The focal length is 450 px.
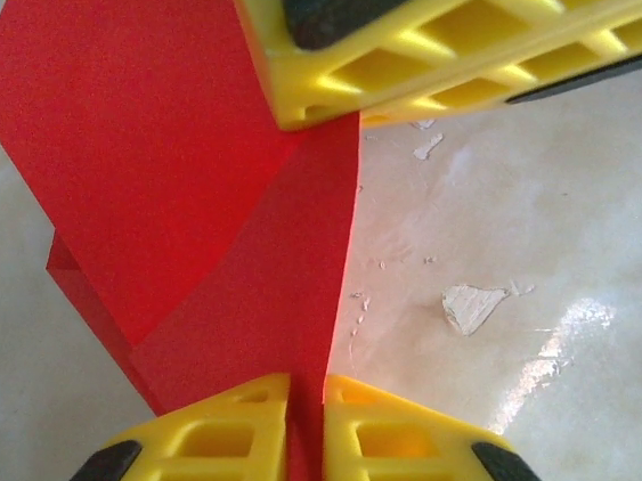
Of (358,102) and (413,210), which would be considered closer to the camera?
(358,102)

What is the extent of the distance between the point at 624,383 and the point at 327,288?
8.7 cm

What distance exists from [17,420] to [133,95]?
3.77 inches

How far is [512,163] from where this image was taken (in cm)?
13.3

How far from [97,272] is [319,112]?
8.7 cm

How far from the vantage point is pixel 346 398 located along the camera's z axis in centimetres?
8.0

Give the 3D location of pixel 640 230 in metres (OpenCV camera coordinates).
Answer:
(0.089, -0.003, 0.127)

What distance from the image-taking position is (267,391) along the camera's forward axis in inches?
3.21

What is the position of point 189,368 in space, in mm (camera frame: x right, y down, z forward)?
(-32, 31, 108)

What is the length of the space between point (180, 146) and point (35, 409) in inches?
3.30

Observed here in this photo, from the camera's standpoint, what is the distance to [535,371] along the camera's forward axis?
0.396 feet

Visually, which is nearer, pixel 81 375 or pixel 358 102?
pixel 358 102

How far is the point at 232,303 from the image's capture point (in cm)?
10.7

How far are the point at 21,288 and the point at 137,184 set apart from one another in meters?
0.05

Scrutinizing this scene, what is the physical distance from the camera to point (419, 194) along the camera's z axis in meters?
0.13

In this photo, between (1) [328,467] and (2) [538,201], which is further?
(2) [538,201]

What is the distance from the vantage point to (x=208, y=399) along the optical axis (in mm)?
78

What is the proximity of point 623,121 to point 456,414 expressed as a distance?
9.8 centimetres

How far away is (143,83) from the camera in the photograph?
0.12m

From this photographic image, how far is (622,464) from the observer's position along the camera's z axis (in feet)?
0.38

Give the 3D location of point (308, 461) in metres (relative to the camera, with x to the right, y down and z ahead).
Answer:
(-0.002, 0.041, 0.084)
